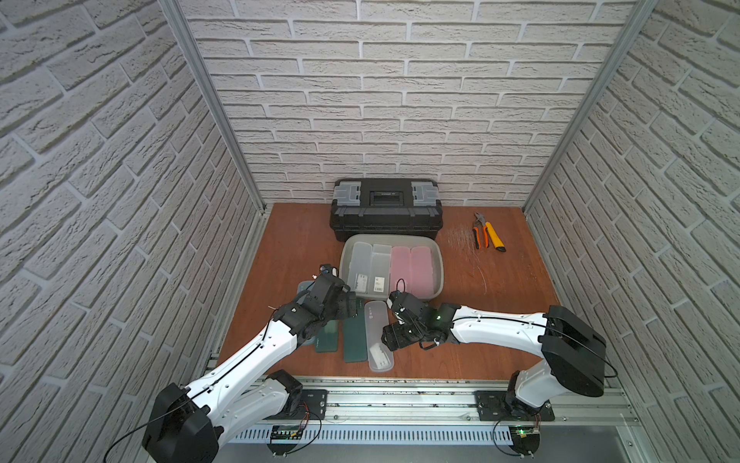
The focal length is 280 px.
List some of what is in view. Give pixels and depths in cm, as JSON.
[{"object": "yellow utility knife", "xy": [499, 245], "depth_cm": 109.0}, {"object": "orange handled pliers", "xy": [481, 220], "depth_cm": 118.2}, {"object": "black plastic toolbox", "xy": [364, 206], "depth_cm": 98.7}]
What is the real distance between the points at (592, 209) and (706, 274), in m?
0.35
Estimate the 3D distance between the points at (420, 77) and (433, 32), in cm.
11.8
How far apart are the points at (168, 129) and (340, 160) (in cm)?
54.0
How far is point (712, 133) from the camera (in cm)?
56.1
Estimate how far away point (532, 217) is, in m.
1.25
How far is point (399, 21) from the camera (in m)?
0.74
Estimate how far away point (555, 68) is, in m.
0.83
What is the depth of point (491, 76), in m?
0.85
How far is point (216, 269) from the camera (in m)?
0.95
